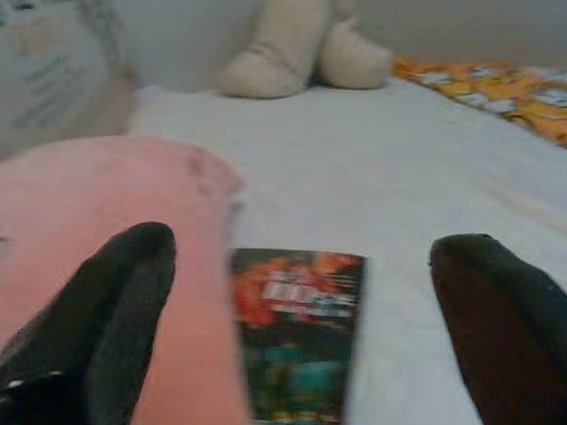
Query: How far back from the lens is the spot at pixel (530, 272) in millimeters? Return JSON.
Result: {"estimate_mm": 78}
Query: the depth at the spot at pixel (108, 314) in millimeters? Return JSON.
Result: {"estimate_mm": 65}
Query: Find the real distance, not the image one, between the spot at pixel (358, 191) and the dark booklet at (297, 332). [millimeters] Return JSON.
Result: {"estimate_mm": 307}
